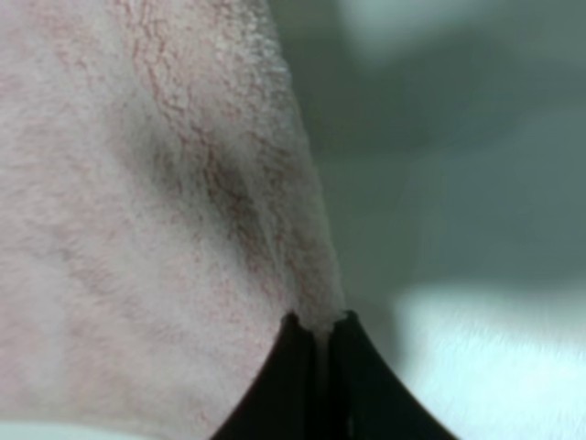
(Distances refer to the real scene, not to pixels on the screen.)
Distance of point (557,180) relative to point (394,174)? It's about 35 millimeters.
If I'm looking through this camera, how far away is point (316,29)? Its depth is about 129 millimeters.
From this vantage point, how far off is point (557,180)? 119 millimeters or so.
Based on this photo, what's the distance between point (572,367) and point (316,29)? My estimate is 98 millimeters.
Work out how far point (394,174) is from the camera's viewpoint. Around 133 millimeters.
